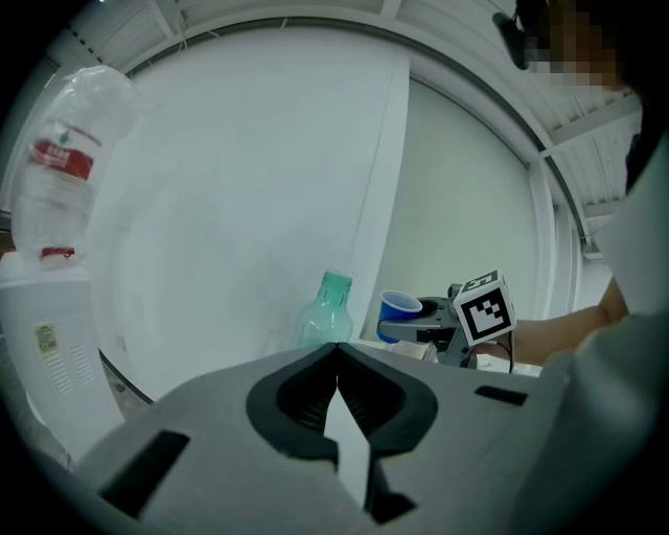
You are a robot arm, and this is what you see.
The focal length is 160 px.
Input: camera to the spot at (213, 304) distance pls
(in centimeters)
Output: about 42.1 centimeters
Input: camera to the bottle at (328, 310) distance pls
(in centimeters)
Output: about 31.3 centimeters
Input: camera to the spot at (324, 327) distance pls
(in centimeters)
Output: about 30.2 centimeters
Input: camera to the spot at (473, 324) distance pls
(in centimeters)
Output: about 14.5 centimeters
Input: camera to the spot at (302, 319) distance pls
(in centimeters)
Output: about 31.1 centimeters
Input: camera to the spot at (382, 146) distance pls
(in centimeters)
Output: about 46.3 centimeters
